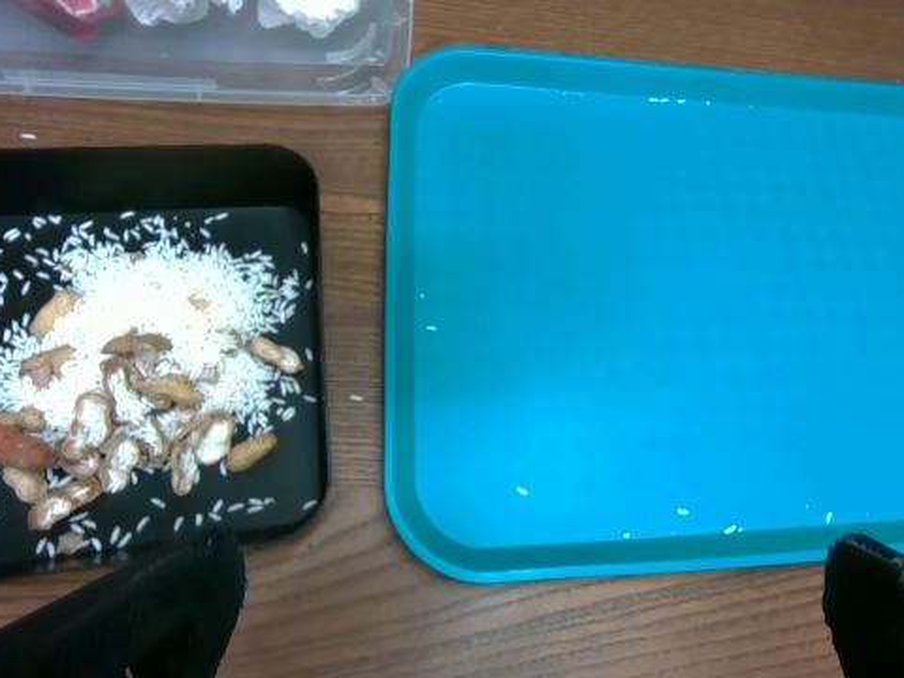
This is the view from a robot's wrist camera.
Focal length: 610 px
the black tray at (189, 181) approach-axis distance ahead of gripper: 23.6 cm.
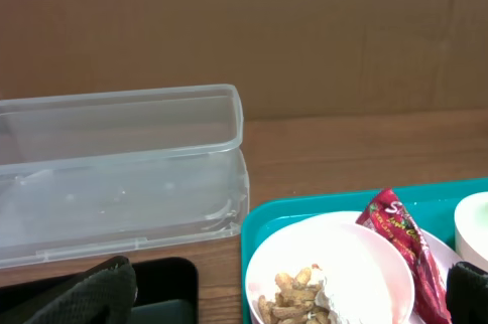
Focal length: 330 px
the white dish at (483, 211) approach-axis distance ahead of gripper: 19.4 cm.
